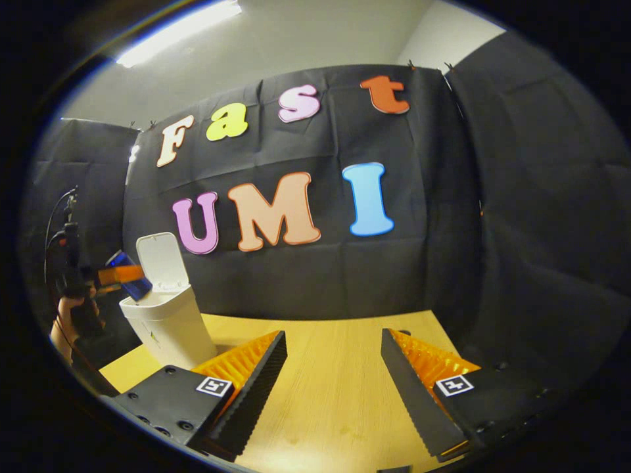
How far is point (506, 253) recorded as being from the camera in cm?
53.9

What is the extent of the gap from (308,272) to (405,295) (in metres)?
0.388

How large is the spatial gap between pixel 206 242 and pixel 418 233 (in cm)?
88.6

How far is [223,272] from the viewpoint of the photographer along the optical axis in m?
0.902

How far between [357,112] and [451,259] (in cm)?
75.1

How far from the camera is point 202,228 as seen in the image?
89.7cm

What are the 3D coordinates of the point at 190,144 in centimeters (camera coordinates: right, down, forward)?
(-63.6, -54.8, 87.7)

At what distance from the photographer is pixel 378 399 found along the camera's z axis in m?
0.315

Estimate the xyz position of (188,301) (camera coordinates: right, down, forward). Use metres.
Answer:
(-0.354, 0.192, 0.493)

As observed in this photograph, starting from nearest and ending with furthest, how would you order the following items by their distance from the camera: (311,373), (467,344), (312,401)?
(312,401) < (311,373) < (467,344)

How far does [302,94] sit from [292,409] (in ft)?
3.970

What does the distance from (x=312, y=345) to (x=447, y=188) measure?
0.786m

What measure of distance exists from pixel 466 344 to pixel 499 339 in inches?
9.73

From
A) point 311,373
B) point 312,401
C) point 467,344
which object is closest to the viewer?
point 312,401

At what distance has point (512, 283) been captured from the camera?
1.641 ft

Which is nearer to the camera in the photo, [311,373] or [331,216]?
[311,373]

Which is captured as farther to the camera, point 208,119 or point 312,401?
point 208,119

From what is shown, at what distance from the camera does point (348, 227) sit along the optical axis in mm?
770

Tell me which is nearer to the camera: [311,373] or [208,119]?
[311,373]

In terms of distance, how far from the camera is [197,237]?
909mm

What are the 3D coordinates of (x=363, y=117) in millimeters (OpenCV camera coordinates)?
(176, -538, 717)

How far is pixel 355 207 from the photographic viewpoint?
0.758m

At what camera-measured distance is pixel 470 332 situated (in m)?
0.714
